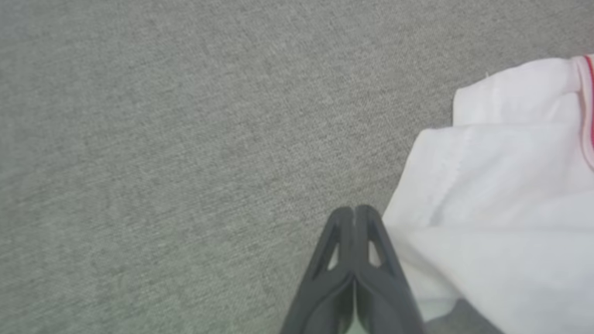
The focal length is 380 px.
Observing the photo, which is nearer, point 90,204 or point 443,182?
point 443,182

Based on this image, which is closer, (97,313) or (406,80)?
(97,313)

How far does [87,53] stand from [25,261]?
0.093m

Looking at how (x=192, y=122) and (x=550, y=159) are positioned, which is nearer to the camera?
(x=550, y=159)

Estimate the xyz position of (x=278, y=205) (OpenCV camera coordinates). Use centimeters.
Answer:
(-0.6, 1.3, 13.5)

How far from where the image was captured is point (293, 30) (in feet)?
0.584

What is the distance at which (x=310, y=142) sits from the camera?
0.146 meters

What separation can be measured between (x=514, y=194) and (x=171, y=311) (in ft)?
0.370

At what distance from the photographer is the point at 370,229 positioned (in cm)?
8.8

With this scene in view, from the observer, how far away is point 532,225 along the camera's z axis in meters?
0.100

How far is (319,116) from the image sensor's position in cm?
15.2

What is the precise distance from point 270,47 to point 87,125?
0.078 metres

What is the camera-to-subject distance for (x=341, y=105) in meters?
0.153

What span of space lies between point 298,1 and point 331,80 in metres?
0.053

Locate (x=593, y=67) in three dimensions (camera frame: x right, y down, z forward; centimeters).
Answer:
(12.3, -4.3, 14.0)

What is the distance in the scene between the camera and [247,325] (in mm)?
116

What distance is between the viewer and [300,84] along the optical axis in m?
0.160

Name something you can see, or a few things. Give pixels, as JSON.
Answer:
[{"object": "sleeve", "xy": [547, 247]}]
